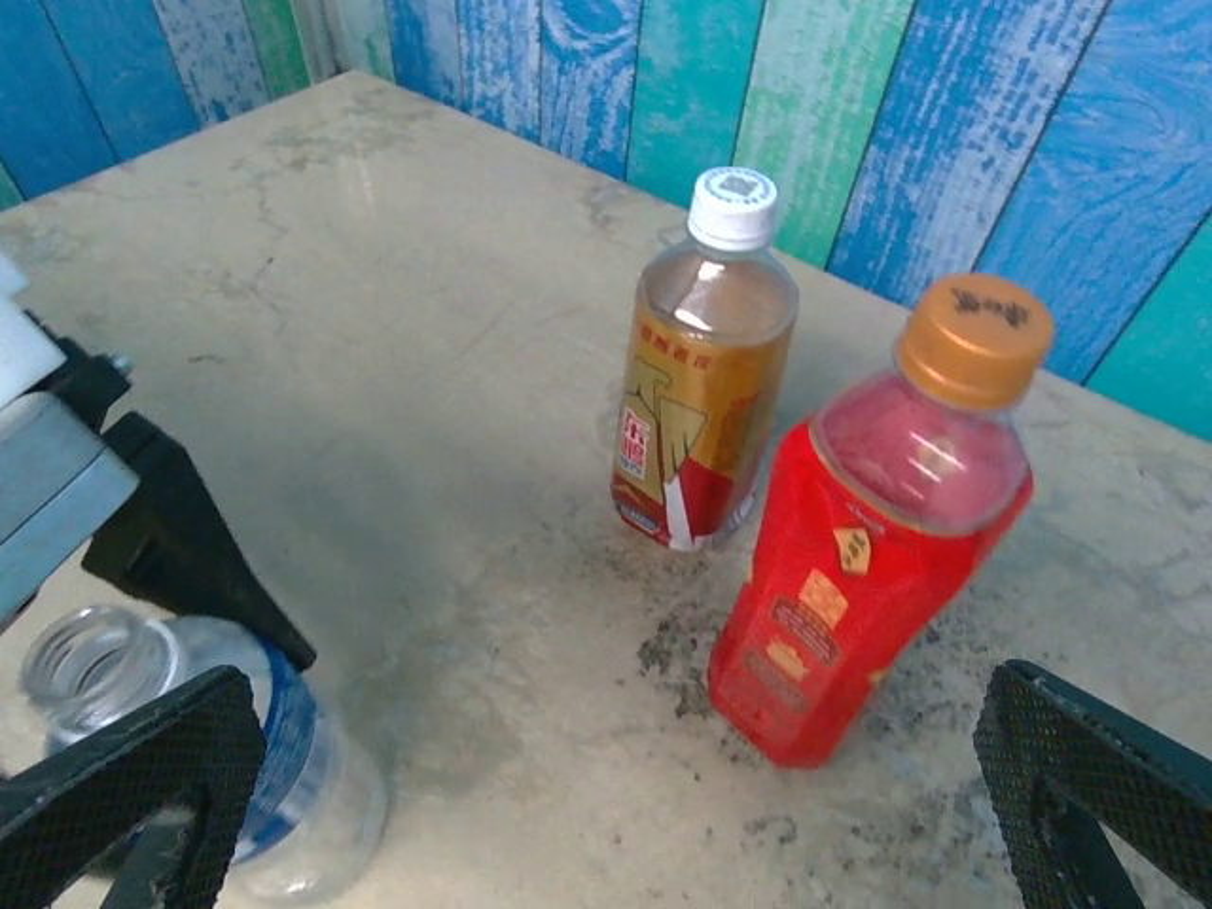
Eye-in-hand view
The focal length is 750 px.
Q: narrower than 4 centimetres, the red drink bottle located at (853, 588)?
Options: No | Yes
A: No
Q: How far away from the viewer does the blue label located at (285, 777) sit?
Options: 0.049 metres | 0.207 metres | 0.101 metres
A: 0.207 metres
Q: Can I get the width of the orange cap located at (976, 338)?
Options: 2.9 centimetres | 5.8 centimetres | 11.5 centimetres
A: 2.9 centimetres
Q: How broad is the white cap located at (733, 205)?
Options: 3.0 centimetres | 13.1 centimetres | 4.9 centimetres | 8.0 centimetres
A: 3.0 centimetres
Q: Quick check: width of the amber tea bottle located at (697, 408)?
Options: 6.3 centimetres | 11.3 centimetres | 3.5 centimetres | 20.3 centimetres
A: 6.3 centimetres
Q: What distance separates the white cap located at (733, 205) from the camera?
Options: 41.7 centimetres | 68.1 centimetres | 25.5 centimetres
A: 25.5 centimetres
